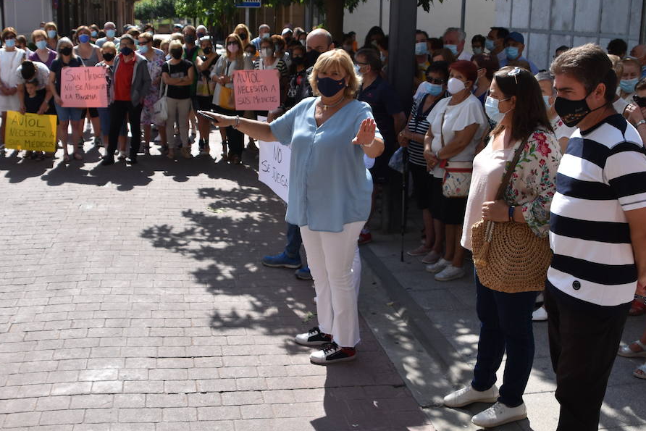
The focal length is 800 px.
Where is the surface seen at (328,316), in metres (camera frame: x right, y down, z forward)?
(0.04, 0.71, 5.60)

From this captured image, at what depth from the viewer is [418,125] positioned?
300 inches

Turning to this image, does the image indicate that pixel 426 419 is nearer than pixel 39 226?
Yes

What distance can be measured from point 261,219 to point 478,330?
4018mm

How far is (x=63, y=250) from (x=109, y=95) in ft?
16.1

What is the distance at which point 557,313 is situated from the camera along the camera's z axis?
388cm

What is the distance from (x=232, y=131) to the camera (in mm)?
12703

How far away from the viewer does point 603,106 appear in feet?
11.5

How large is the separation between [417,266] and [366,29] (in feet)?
59.8

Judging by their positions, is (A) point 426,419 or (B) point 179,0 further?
(B) point 179,0

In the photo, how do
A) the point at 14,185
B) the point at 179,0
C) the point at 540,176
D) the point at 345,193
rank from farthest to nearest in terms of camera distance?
the point at 179,0
the point at 14,185
the point at 345,193
the point at 540,176

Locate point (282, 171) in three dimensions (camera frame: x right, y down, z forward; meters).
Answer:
(-0.37, -0.40, 7.22)

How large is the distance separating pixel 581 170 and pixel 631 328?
3.03 metres

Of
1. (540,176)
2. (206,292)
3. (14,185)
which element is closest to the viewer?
(540,176)

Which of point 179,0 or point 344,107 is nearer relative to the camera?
point 344,107

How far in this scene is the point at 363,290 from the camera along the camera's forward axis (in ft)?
23.4

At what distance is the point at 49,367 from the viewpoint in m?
5.23

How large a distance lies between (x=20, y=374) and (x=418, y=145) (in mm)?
4265

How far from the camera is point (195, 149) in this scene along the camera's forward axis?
45.2ft

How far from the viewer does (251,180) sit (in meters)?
11.7

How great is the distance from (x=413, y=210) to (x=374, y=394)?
5.00 m

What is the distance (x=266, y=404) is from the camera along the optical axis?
4.87m

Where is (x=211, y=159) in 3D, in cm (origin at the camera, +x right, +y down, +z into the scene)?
(-185, -92, 1309)
